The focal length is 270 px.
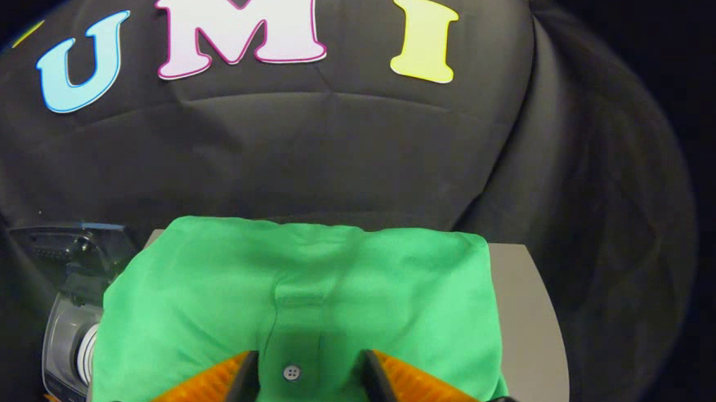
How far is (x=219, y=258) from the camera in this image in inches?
6.36

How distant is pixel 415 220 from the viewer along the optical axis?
856 millimetres

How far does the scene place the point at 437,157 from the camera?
0.72 metres

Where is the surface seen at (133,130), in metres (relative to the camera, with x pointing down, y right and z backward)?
(-0.236, -0.518, -0.461)

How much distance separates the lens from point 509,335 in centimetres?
17.1

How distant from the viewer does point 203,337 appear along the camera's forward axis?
0.378ft

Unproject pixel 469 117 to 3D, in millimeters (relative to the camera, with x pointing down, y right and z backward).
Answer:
(-274, 310, -661)

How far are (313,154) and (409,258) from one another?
50.9cm

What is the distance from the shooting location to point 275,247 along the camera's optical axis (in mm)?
183

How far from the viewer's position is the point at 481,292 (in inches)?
6.98

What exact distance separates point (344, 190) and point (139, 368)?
66.4 centimetres

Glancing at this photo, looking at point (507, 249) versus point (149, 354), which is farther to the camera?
point (507, 249)

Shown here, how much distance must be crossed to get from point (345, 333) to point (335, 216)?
646 mm

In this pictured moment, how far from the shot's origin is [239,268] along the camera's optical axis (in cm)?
15.7

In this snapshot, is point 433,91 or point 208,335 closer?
point 208,335

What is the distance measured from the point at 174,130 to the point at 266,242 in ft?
1.74

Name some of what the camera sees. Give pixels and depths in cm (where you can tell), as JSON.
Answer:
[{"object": "table", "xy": [531, 336], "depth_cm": 17.3}, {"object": "washer", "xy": [70, 336]}, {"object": "green shirt", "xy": [307, 311], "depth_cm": 14.1}]

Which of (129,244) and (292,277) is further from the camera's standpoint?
(129,244)
